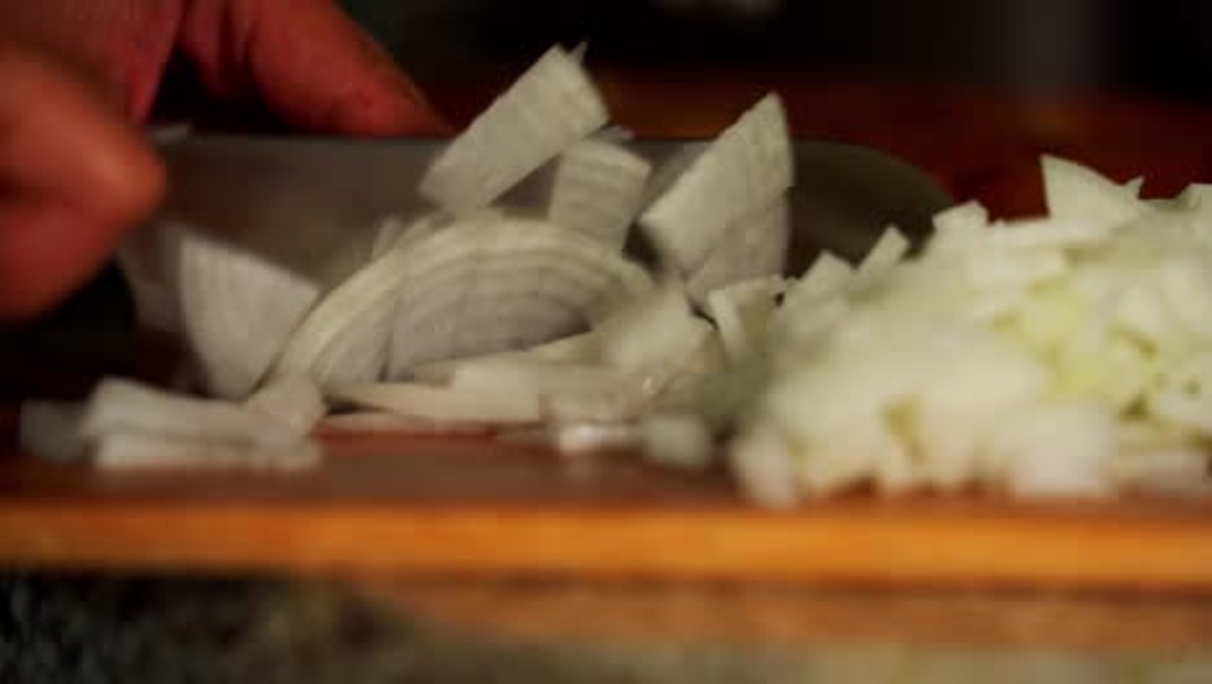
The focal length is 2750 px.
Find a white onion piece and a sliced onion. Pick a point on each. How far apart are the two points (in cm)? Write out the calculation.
White onion piece: at (508, 281), depth ≈ 60.1 cm
Sliced onion: at (444, 402), depth ≈ 57.6 cm
Difference across the image ≈ 2.9 cm
Depth difference = 60.1 − 57.6 = 2.5 cm
Total distance = √(difference across the image² + depth difference²) = √(2.9² + 2.5²) = 3.8 cm
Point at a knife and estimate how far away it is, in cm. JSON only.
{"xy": [387, 182], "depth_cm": 62.1}
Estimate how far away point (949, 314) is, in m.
0.531
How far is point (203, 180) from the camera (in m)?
0.613
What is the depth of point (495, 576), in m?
0.493
